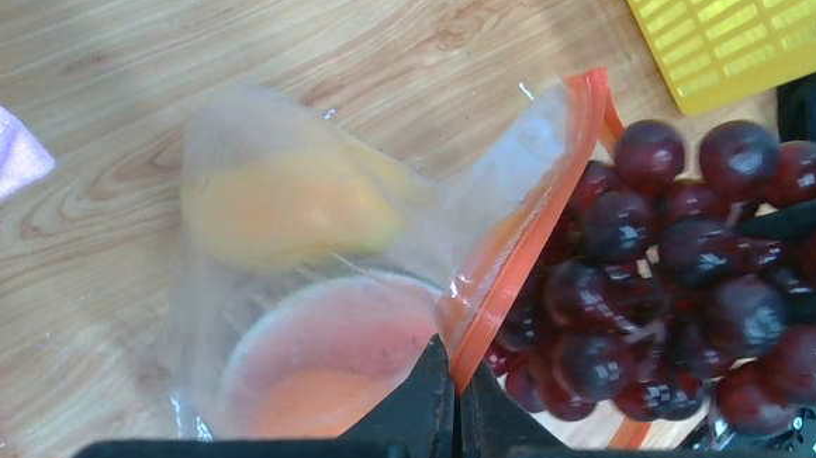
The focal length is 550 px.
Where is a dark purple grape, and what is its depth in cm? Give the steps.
Location: (739, 153)
Edge pixels: (737, 121), (737, 201)
Size in pixels = 201 − 121 = 80 px
Physical size ≈ 1.9 cm
Distance = focal length × physical size / size in pixels = 550 × 1.9 / 80 = 13.1 cm
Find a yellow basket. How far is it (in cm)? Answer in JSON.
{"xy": [739, 17], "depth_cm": 37.1}
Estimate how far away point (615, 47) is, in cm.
45.6
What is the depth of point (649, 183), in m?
0.135
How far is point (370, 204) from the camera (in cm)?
35.4
